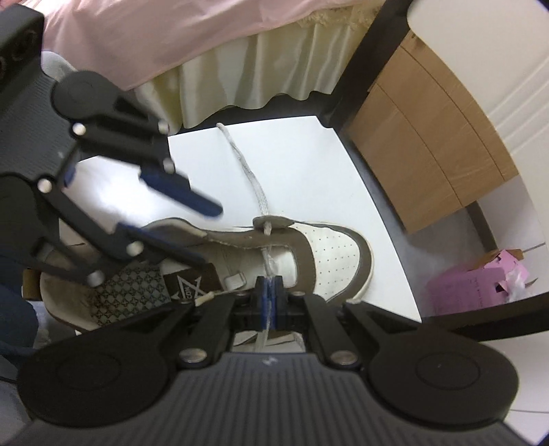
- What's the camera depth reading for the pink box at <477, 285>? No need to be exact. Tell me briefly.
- The depth is 50 centimetres.
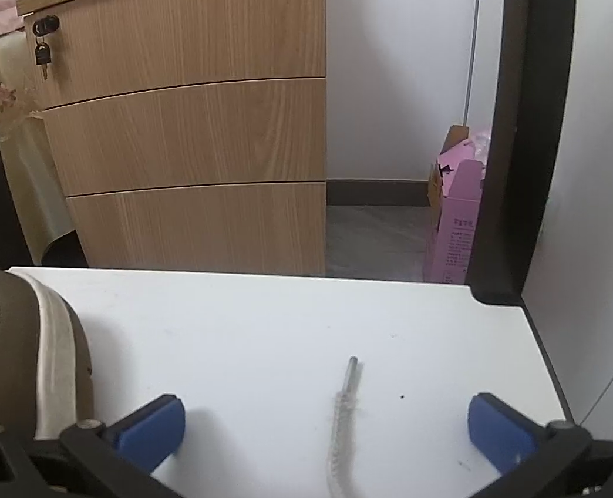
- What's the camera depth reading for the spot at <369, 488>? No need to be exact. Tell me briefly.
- The depth is 13 centimetres.
